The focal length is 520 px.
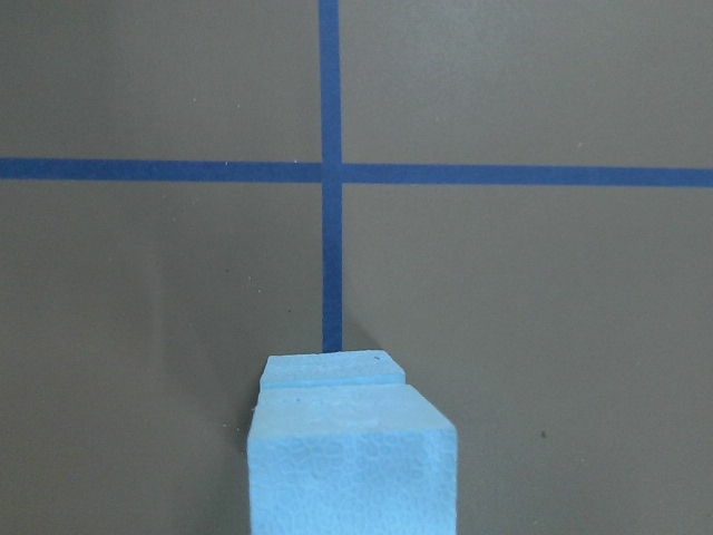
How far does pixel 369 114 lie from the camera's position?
261 mm

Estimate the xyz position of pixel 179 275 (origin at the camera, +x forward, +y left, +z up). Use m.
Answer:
(0.252, 0.086, -0.003)

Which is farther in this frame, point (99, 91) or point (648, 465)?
point (648, 465)

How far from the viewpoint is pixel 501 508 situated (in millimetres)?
272

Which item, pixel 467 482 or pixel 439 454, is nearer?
pixel 439 454

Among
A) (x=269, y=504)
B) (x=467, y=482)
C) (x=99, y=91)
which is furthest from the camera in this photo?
(x=467, y=482)

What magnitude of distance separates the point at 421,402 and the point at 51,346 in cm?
18.0

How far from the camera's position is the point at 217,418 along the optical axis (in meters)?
0.26

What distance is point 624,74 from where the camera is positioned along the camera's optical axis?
10.83 inches

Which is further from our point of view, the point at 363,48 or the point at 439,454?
the point at 363,48

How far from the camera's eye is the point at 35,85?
24.3cm

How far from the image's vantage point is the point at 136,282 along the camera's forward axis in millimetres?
250

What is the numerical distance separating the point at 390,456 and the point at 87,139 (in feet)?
0.67

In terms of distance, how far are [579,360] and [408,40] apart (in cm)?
18.9

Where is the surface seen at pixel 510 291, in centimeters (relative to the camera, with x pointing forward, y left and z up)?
(27.1, -8.1, -1.1)

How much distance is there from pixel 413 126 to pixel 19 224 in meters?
0.20

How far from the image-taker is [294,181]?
0.845 feet

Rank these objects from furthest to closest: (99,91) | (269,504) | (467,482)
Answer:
(467,482), (99,91), (269,504)

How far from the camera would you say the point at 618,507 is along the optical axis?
0.915ft

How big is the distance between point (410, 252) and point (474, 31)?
11.8 cm

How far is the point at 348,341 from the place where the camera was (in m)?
0.26

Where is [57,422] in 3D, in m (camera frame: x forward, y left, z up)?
(0.247, 0.143, -0.073)

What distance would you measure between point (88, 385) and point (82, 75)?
14.8 cm
